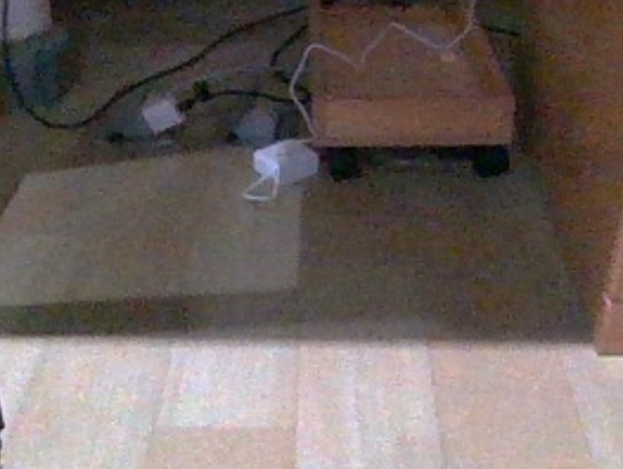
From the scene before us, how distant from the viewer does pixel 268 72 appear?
1514 millimetres

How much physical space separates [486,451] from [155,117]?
2.392ft

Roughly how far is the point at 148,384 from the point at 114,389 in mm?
31

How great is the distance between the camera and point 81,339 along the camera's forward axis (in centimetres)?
96.1

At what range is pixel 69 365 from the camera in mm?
926

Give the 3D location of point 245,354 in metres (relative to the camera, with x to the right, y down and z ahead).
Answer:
(-0.067, 0.119, 0.947)

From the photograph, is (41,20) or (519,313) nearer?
(519,313)

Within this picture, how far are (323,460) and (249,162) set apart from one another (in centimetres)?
54.4

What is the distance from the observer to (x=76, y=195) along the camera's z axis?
1.20 m

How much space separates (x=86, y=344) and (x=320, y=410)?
0.828 ft

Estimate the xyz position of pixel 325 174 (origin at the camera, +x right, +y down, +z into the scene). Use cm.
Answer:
(1.8, -8.0, 123.9)

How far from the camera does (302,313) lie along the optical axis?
1001 mm

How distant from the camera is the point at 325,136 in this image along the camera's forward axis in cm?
122.7

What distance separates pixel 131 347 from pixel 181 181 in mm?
335

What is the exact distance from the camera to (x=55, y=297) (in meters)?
1.02

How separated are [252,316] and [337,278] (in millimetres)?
113

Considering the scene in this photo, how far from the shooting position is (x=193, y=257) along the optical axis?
1.09m

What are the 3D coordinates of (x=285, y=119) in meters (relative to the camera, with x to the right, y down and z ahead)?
(-0.039, -0.170, 1.389)

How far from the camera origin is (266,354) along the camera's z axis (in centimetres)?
94.8
